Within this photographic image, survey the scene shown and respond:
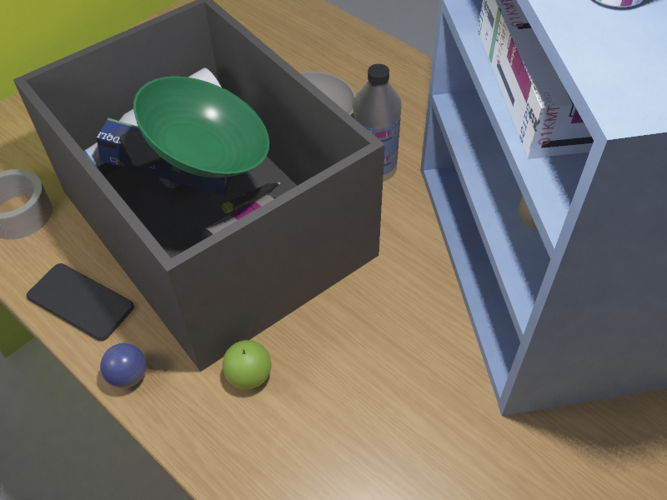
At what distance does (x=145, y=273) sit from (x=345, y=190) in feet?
0.867

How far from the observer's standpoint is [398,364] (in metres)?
0.944

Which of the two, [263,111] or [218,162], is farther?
[263,111]

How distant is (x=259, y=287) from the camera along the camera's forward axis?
2.966ft

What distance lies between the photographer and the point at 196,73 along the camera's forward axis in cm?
108.9

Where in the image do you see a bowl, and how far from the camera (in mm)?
(200, 127), 974 mm

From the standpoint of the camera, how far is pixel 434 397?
91.6cm

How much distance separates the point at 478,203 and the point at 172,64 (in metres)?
0.516

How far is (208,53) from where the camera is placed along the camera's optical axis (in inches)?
44.43

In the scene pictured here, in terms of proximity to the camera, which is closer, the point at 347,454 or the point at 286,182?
the point at 347,454

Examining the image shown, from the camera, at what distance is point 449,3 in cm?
89.1

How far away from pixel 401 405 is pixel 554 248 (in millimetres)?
336

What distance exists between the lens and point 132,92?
3.555 feet

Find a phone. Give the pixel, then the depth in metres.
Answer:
[80,302], 1.002 metres

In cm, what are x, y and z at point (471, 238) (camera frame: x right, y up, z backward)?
(19.7, 1.6, -104.9)

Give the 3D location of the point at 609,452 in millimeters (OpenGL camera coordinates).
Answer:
(327, -239, -869)

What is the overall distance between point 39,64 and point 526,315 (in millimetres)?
1023

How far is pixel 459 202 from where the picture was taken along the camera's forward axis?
3.582 ft

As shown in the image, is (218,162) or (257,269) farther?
(218,162)
